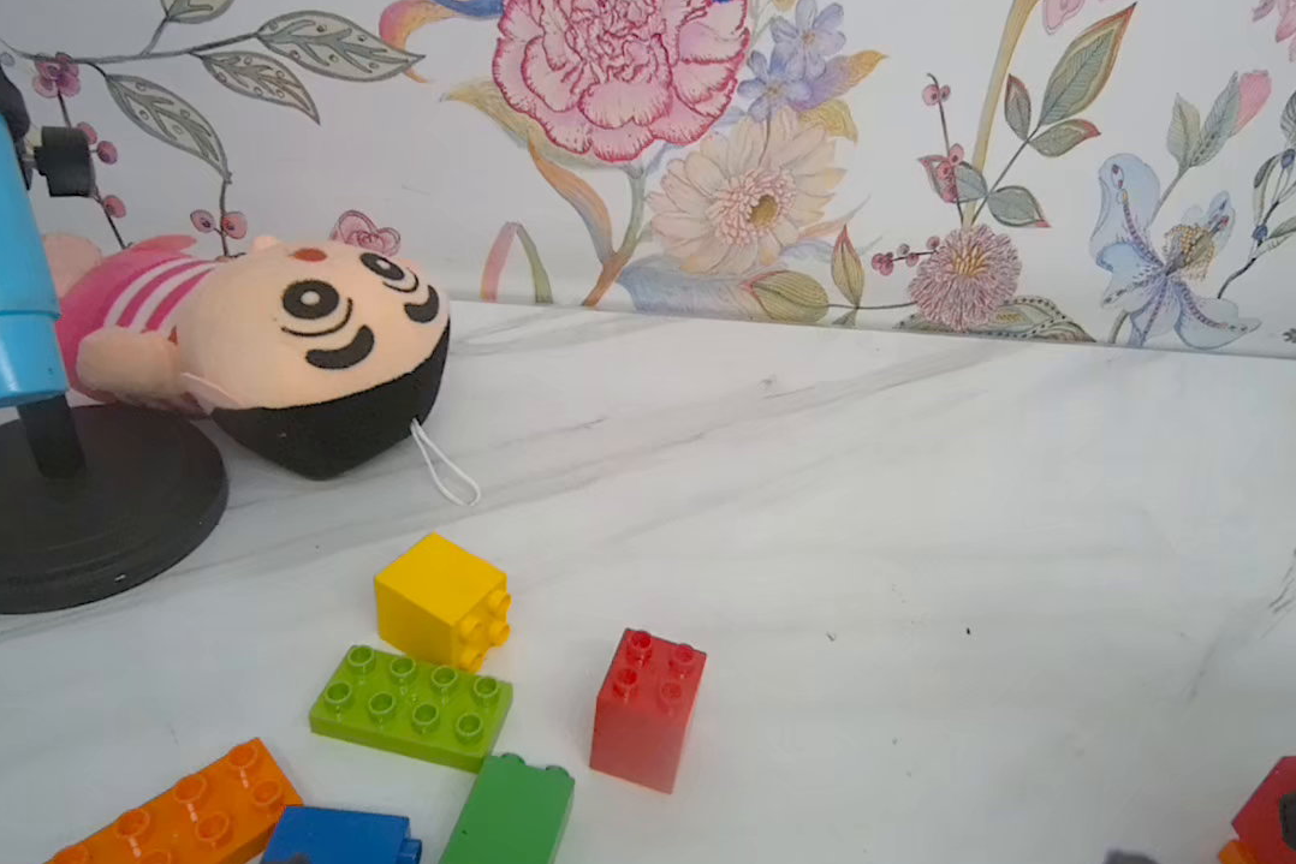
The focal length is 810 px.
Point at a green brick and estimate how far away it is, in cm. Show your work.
Position in the image: (498, 854)
Endpoints: (459, 818), (557, 848)
Apparent span = sqrt((557 - 459)^2 + (848 - 818)^2) = 102 px
True span ≈ 3.2 cm
Distance = focal length * true span / apparent span = 810 * 3.2 / 102 = 25.4 cm
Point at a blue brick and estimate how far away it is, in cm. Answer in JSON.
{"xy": [354, 850], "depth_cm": 24.1}
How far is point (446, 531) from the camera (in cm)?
37.3
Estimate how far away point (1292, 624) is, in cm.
42.0
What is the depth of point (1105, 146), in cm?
60.1
